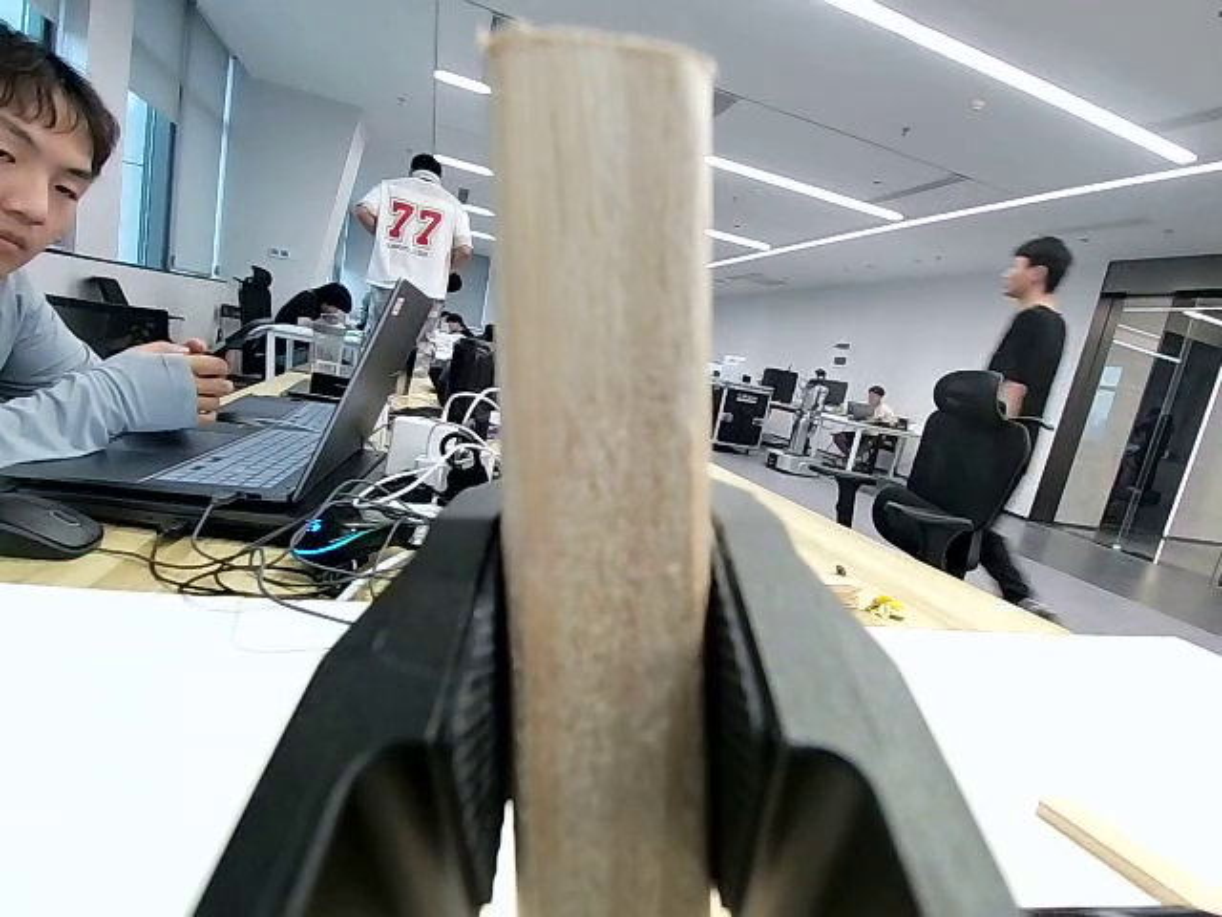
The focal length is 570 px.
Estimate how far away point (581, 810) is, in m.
0.066
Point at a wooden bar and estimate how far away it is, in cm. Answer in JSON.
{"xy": [600, 115], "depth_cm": 5.8}
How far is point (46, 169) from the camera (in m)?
0.541
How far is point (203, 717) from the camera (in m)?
0.276
